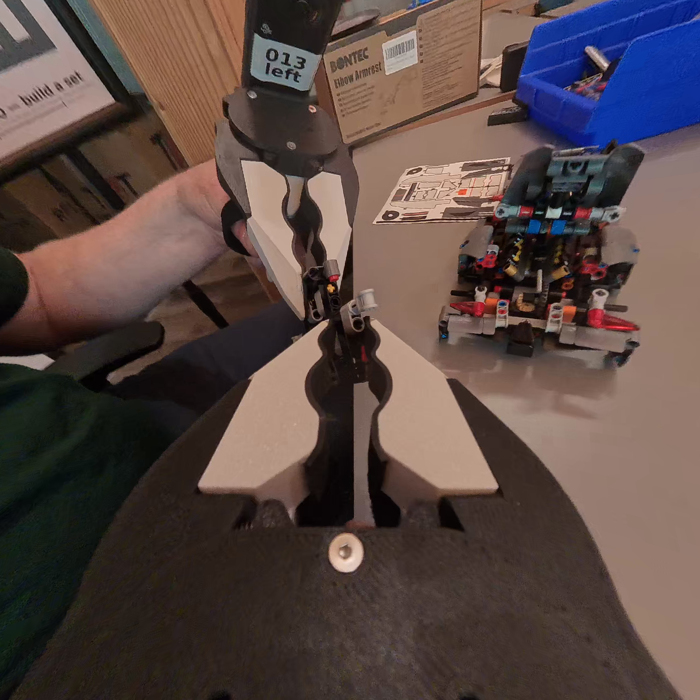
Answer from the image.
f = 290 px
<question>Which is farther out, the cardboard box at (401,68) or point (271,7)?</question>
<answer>The cardboard box at (401,68)</answer>
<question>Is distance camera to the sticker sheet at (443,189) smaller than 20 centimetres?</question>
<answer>No</answer>
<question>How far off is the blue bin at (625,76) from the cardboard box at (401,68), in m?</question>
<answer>Approx. 0.363 metres</answer>
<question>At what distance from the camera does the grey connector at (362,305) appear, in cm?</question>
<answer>Approx. 13.0 centimetres</answer>
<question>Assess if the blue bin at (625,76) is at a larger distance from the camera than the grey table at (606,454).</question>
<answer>Yes</answer>
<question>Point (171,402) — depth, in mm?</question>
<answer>Approx. 357 millimetres</answer>
